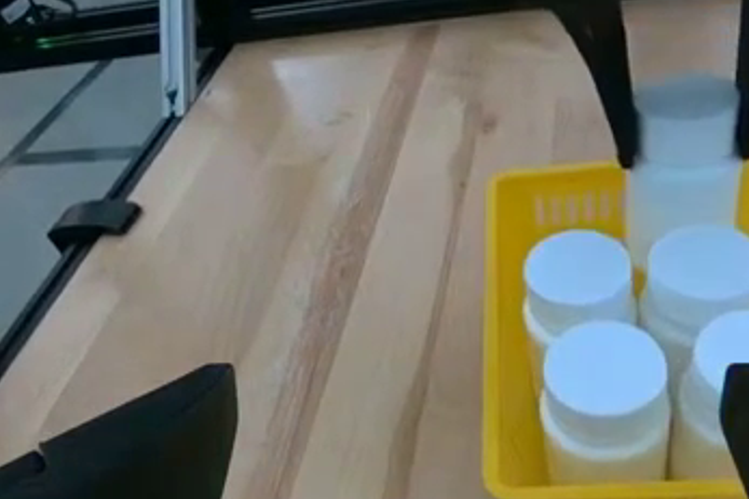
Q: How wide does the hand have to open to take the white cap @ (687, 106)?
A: Roughly 0.030 m
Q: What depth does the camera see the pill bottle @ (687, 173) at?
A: Roughly 0.242 m
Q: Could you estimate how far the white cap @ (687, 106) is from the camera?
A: Roughly 0.236 m
